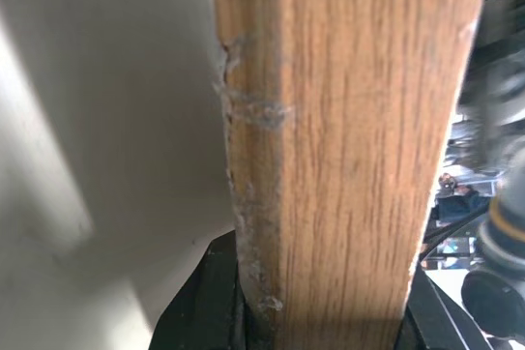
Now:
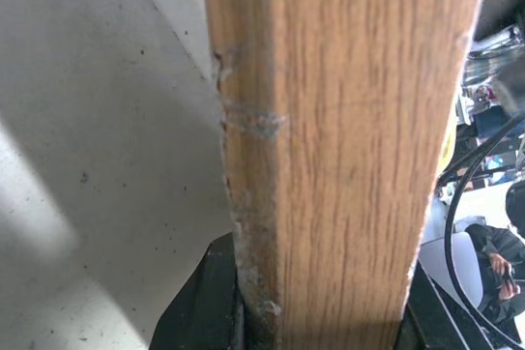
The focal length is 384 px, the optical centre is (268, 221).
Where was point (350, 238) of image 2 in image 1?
moved
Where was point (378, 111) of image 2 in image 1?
moved
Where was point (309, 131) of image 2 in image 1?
moved
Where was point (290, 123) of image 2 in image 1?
moved
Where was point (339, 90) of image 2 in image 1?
moved
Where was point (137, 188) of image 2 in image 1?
[105, 43]
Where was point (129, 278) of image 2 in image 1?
[61, 135]
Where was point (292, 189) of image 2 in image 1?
moved
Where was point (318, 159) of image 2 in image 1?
moved
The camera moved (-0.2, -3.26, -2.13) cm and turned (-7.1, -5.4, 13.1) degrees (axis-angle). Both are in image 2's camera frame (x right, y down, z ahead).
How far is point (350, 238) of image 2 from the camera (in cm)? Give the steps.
Same point in image 1: it moved, so can't triangulate
Depth by eye ~ 5.3 cm
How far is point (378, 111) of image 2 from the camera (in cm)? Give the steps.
Same point in image 1: it moved, so can't triangulate
Depth by eye ~ 4.6 cm
